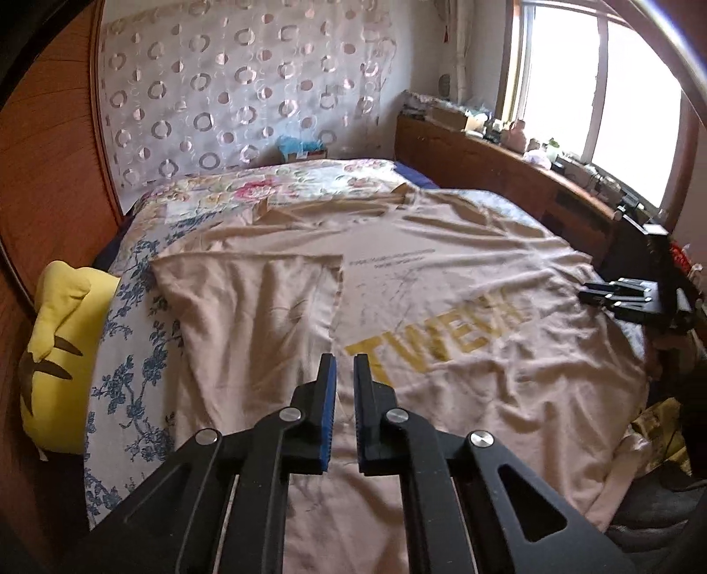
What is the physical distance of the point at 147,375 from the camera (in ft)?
0.546

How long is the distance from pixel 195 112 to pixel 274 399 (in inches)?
80.04

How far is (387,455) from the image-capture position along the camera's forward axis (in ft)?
0.203

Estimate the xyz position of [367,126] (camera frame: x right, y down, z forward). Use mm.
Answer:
(175, -1387, 1895)

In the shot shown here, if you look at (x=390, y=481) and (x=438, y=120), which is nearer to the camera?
(x=390, y=481)

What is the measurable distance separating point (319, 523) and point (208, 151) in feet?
6.929

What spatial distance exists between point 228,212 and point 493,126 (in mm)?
2000

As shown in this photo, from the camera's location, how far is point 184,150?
4.876 feet

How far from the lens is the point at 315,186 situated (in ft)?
3.615

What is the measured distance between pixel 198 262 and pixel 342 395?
19.9 centimetres

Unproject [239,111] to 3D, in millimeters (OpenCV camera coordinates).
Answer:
(-744, -1299, 1481)

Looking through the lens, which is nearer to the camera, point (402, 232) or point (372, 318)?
point (372, 318)

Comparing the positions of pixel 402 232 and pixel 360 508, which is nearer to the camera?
pixel 360 508

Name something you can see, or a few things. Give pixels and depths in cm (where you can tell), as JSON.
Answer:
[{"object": "blue box", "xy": [300, 149], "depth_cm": 172.0}, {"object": "yellow plush cushion", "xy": [62, 345]}, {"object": "beige T-shirt", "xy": [442, 300], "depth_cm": 24.6}]

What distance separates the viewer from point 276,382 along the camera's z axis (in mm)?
171

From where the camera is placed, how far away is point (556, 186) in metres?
1.000

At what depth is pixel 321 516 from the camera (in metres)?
0.114

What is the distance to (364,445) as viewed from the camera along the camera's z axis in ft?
0.214
